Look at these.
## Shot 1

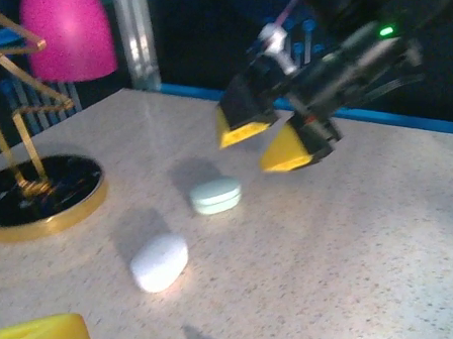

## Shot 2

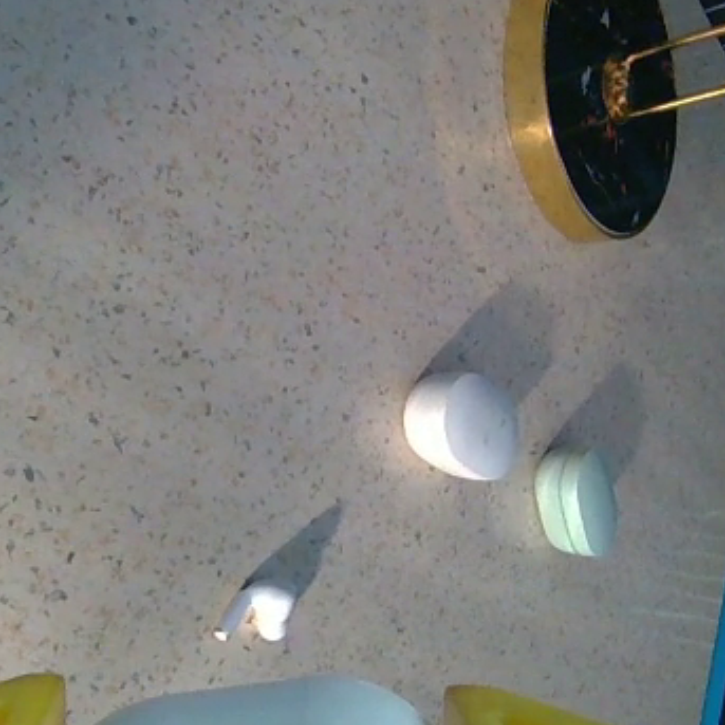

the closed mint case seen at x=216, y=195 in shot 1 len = 0.056 m.
